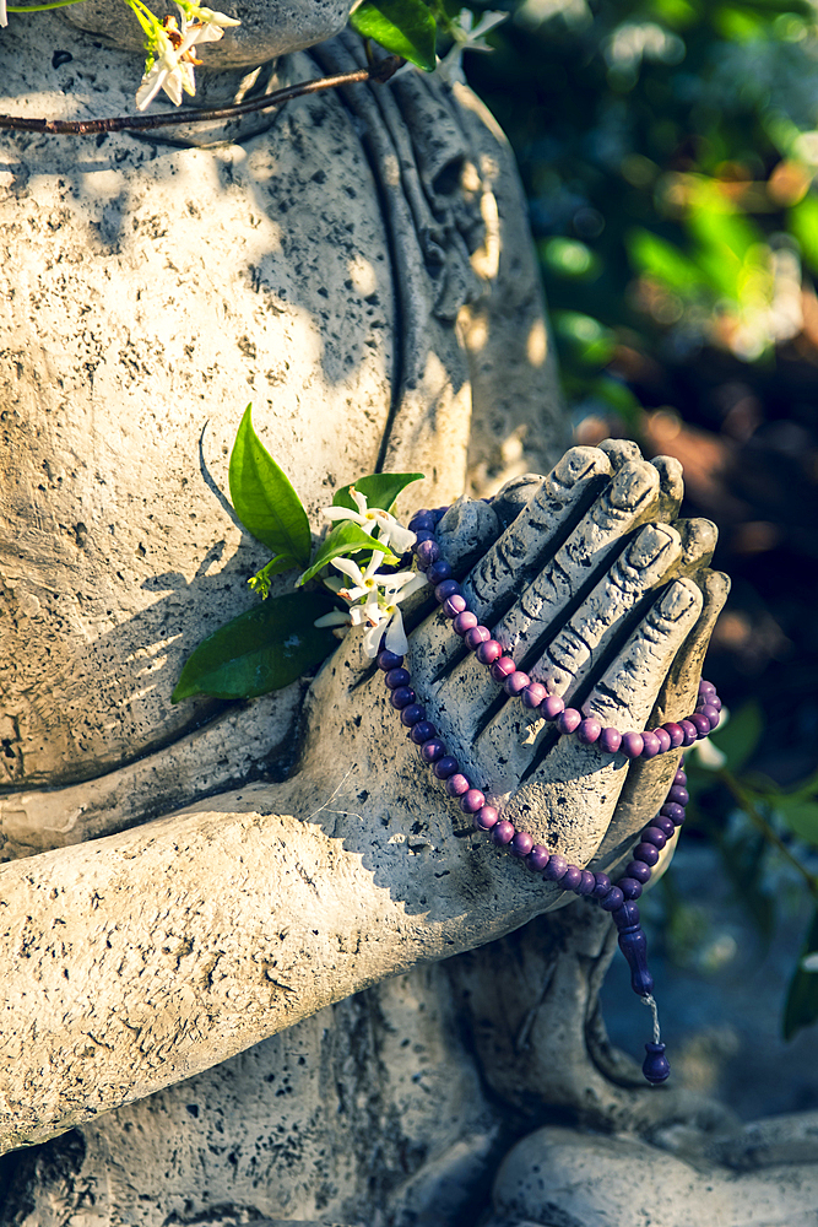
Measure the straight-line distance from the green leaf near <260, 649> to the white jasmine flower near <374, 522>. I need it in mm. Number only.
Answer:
55
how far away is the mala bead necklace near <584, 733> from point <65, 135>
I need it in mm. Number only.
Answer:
214
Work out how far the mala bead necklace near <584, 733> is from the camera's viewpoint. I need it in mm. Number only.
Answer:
388
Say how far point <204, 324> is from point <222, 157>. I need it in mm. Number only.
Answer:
51
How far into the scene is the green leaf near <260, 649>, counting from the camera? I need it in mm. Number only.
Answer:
433
